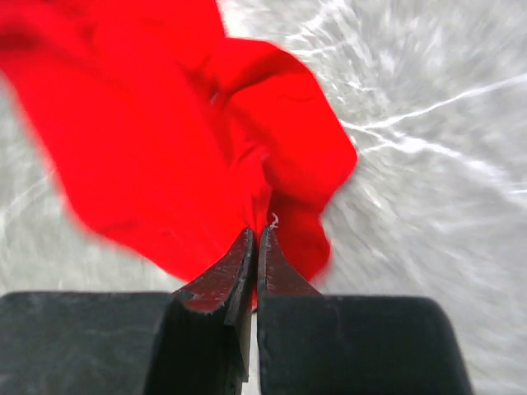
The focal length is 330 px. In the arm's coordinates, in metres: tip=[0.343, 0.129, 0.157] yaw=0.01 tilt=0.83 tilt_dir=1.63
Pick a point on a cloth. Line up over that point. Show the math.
Cloth: pixel (185, 135)
Spot straight below the gripper: (273, 210)
Offset right in the image ≈ -0.078 m
Offset up in the image ≈ 0.066 m
Image right, in the arm's axes = (cos(yaw), sin(yaw)) = (cos(0.01), sin(0.01)) = (1.000, 0.010)
Image up, in the arm's axes = (-sin(yaw), cos(yaw)) = (-0.010, 1.000)
Move = offset right * image right + offset up * image up = -0.078 * (1.000, 0.010) + 0.066 * (-0.010, 1.000) = (-0.079, 0.065) m
Goal = tip + move = (0.343, 0.129) + (-0.079, 0.065) = (0.264, 0.194) m
Length of the move = sqrt((-0.079)^2 + 0.065^2) = 0.102 m
Lined up to begin with (within 0.02 m)? 0.102 >= 0.02, so no
